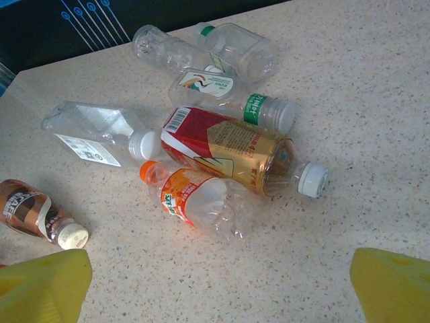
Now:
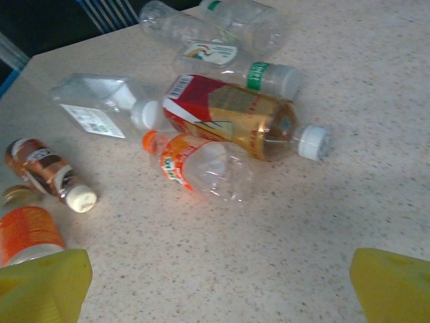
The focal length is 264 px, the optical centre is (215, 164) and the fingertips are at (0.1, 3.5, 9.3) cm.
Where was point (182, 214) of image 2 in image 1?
[183, 247]
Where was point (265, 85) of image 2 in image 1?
[262, 118]
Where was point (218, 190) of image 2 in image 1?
[220, 229]
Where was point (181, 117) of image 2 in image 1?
[179, 151]
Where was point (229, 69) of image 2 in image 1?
[226, 101]
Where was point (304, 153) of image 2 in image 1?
[304, 190]
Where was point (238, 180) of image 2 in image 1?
[239, 218]
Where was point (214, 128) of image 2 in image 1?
[214, 164]
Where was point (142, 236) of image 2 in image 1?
[143, 271]
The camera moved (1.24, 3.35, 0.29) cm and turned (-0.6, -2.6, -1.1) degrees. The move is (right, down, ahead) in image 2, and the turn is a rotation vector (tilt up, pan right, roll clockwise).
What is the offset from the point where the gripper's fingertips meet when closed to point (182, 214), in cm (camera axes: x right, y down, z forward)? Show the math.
In image 1: (183, 247)
Lens distortion: small
With the camera's turn undone = (183, 247) rotated by (0.6, 2.6, 1.1) degrees = (194, 243)
Parallax in y = 243 − 214 = 29 px
Pixels from centre = 243 − 164 = 79 px
Depth = (focal length × move down − pixels from centre × move ahead) ÷ parallax = (264 × 3.35 − 79 × 0.29) ÷ 29 = (884.4 − 22.91) ÷ 29 = 861.49 ÷ 29 = 29.7 cm
Right of the camera = (x − centre x) × depth ÷ focal length = (182 − 215) × 29.7 ÷ 264 = -3.7 cm
Down from the camera = (y − centre y) × depth ÷ focal length = (214 − 164) × 29.7 ÷ 264 = 5.6 cm
From the fingertips = (right, down, depth) − fingertips = (-3.7, 5.6, 29.7) − (0.1, 3.5, 9.3) = (-3.8, 2.1, 20.4) cm
Would the fingertips close on that exact spot? no
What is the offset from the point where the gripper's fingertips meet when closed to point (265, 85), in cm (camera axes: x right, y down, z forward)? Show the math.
In image 1: (262, 118)
Lens distortion: small
With the camera's turn undone = (262, 118) rotated by (0.6, 2.6, 1.1) degrees = (275, 116)
Parallax in y = 116 − 85 = 31 px
Pixels from centre = 116 − 164 = -48 px
Depth = (focal length × move down − pixels from centre × move ahead) ÷ parallax = (264 × 3.35 − (-48) × 0.29) ÷ 31 = (884.4 − (-13.92)) ÷ 31 = 898.32 ÷ 31 = 29.0 cm
Right of the camera = (x − centre x) × depth ÷ focal length = (265 − 215) × 29.0 ÷ 264 = 5.5 cm
Down from the camera = (y − centre y) × depth ÷ focal length = (85 − 164) × 29.0 ÷ 264 = -8.7 cm
From the fingertips = (right, down, depth) − fingertips = (5.5, -8.7, 29.0) − (0.1, 3.5, 9.3) = (5.4, -12.2, 19.7) cm
Would the fingertips close on that exact spot? no
